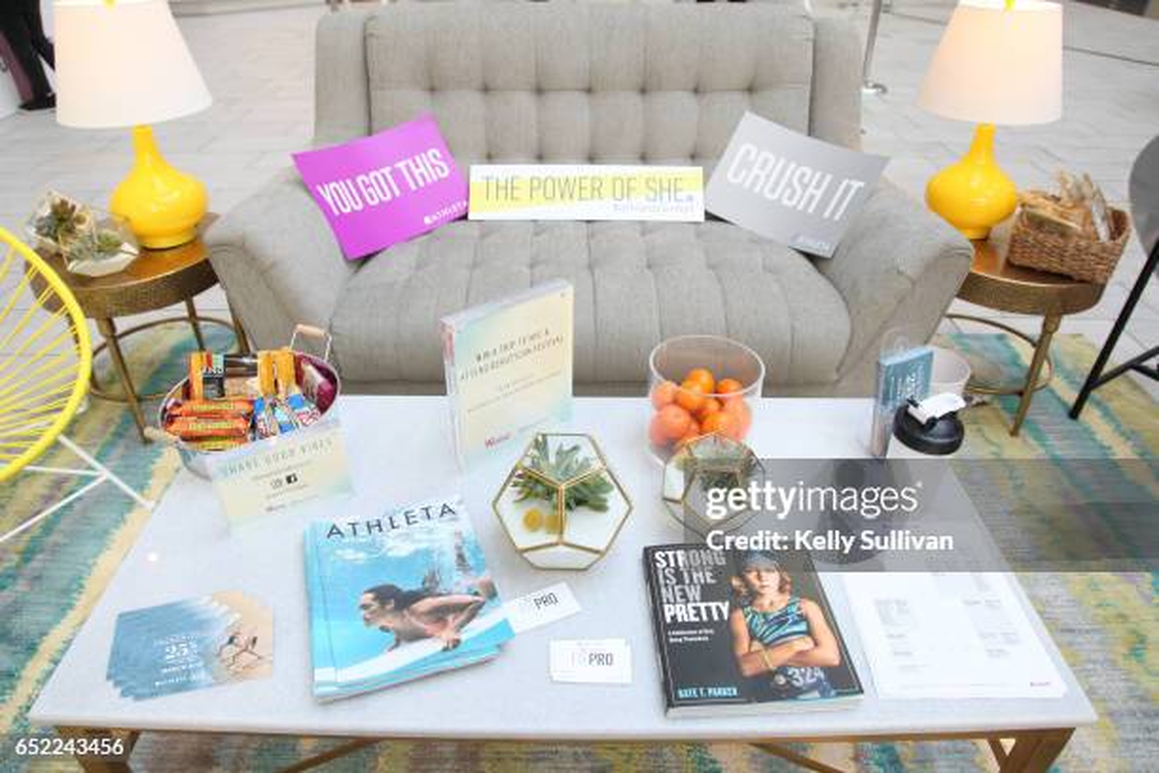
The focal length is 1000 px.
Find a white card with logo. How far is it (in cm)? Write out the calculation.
Location: (591, 662)
Opposite edges: (550, 660), (631, 662)
Size in pixels = sqrt((631 - 550)**2 + (662 - 660)**2) = 81 px
Real size ~ 10.5 cm
Depth = focal length * real size / size in pixels = 1000 * 10.5 / 81 = 129.6 cm
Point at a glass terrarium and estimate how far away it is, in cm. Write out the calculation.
Location: (561, 503)
Opposite edges: (561, 434), (563, 567)
Size in pixels = sqrt((563 - 561)**2 + (567 - 434)**2) = 133 px
Real size ~ 18.7 cm
Depth = focal length * real size / size in pixels = 1000 * 18.7 / 133 = 140.6 cm
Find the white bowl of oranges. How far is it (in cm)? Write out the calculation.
Location: (701, 391)
Opposite edges: (648, 432), (752, 351)
Size in pixels = sqrt((752 - 648)**2 + (432 - 351)**2) = 132 px
Real size ~ 21.1 cm
Depth = focal length * real size / size in pixels = 1000 * 21.1 / 132 = 159.8 cm
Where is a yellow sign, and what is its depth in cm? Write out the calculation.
Location: (586, 192)
Opposite edges: (472, 192), (703, 194)
Size in pixels = sqrt((703 - 472)**2 + (194 - 192)**2) = 231 px
Real size ~ 55.4 cm
Depth = focal length * real size / size in pixels = 1000 * 55.4 / 231 = 239.8 cm
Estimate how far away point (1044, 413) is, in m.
2.37
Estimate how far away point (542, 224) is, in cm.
239.4
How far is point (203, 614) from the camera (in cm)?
134.8
